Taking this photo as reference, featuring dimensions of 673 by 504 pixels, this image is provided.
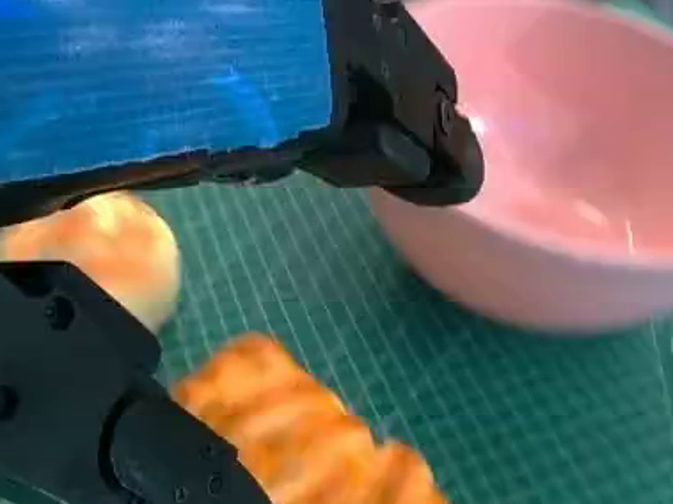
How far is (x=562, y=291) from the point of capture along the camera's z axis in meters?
0.258

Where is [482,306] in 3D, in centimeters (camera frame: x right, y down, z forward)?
(6.0, 2.2, 28.9)

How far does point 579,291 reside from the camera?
0.836 ft

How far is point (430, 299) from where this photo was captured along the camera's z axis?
1.120 ft

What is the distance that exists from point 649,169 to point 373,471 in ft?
0.780

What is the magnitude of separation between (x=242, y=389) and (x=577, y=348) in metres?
0.168

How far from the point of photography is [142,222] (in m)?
0.302

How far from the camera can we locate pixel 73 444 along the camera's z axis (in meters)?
0.083

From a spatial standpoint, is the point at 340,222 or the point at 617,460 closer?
the point at 617,460

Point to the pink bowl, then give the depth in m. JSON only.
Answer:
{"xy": [608, 165], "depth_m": 0.387}

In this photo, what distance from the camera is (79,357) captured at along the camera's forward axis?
84 millimetres

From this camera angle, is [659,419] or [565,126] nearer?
[659,419]

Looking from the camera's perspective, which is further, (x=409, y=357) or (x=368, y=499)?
(x=409, y=357)

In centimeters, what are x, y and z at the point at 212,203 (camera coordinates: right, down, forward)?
(-6.7, -2.6, 37.5)

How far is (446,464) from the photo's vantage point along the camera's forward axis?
0.925 feet

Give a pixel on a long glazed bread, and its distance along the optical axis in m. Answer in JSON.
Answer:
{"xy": [315, 481], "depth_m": 0.225}

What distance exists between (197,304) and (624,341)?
0.204 meters

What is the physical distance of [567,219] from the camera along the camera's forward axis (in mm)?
388

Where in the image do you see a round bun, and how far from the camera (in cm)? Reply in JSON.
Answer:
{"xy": [102, 254], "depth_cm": 28.1}

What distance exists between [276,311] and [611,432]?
6.21 inches
